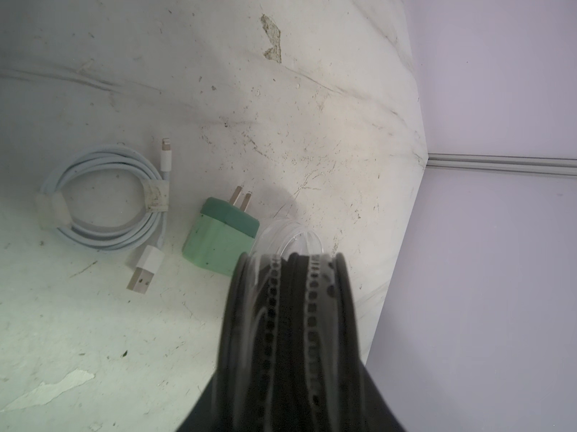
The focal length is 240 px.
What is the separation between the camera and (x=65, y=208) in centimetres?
12.3

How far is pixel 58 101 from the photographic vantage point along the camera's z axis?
4.64 inches

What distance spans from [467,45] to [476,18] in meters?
0.043

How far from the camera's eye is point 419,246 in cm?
67.4

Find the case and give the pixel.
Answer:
(291, 299)

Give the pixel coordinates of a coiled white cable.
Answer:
(102, 202)

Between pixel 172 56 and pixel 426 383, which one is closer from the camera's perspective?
pixel 172 56

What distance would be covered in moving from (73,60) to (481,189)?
0.812 m

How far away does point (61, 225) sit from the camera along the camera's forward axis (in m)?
0.119

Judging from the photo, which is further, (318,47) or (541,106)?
(541,106)

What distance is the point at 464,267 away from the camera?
0.602 metres

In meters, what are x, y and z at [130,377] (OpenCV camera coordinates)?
(-0.107, 0.103, 0.168)

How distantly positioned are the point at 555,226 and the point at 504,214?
0.091 meters

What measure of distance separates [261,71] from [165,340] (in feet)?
0.695

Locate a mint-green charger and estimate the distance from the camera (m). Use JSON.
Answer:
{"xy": [220, 239], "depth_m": 0.171}

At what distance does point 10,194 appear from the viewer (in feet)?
0.367

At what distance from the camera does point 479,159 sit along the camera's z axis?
652mm

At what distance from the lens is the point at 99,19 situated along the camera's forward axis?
12.3cm

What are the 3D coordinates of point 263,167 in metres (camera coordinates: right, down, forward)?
(-0.023, -0.042, 0.224)

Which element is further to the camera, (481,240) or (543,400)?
(481,240)
